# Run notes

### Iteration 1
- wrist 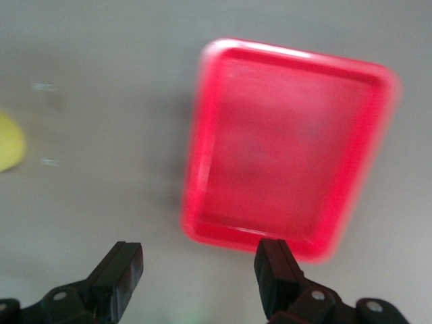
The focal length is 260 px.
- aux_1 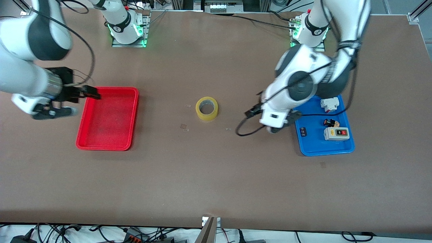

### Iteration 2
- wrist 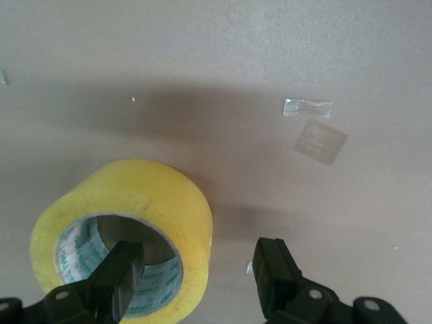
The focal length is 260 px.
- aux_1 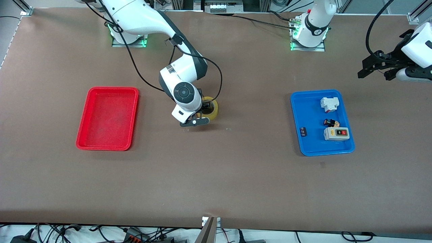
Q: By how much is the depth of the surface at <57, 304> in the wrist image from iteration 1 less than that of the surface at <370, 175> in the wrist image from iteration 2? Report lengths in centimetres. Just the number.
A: 8.7
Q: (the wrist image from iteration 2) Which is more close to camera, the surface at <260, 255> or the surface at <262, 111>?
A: surface at <260, 255>
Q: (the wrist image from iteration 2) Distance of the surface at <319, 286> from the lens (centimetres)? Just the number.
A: 10.6
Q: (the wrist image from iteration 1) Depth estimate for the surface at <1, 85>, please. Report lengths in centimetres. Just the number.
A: 42.3
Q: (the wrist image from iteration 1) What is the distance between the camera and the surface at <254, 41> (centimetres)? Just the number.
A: 37.1
